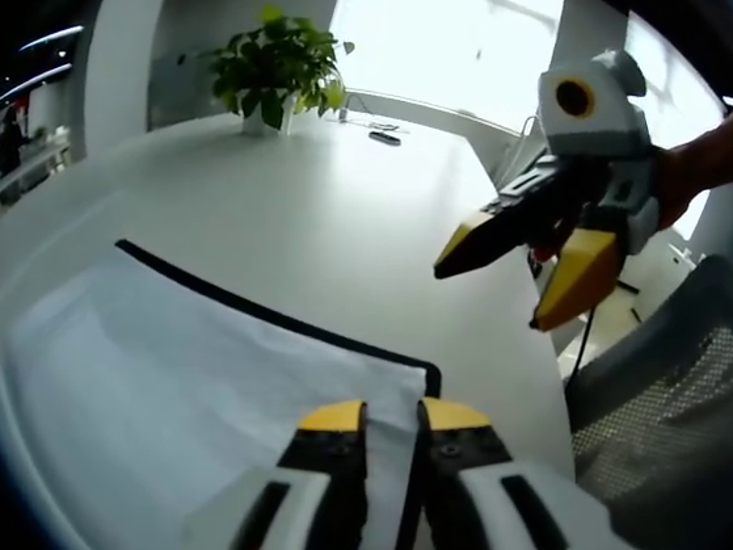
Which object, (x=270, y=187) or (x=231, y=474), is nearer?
(x=231, y=474)

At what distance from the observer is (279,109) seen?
0.51 meters

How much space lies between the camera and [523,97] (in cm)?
157.6

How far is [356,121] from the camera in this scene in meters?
1.06

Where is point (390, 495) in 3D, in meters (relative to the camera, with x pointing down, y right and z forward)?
(0.092, 0.007, 0.088)

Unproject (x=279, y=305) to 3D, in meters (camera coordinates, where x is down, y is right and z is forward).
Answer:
(0.020, -0.058, 0.179)

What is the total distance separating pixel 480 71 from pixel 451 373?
2.31 m

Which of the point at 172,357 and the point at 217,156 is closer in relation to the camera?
the point at 172,357

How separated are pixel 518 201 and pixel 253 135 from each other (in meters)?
0.69

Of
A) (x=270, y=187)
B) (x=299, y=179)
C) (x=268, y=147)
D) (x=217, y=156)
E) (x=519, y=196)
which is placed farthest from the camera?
(x=268, y=147)

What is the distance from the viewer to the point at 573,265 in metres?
0.07

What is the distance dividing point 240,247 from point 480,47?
2.32 metres

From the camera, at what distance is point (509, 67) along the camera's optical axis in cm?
147.0

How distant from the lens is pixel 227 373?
0.12 m

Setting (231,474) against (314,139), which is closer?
(231,474)

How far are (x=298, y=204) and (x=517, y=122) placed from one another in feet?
7.26

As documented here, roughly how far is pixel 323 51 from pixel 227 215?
0.58 meters

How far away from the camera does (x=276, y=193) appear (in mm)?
323

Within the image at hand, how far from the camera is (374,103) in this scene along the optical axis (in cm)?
187.7

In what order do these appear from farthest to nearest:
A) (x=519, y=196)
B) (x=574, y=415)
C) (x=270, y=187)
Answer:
(x=270, y=187) > (x=574, y=415) > (x=519, y=196)

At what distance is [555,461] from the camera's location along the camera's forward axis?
10.5 centimetres

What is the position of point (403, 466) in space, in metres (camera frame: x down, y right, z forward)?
(0.084, 0.014, 0.100)

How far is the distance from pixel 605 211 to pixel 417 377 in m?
0.12
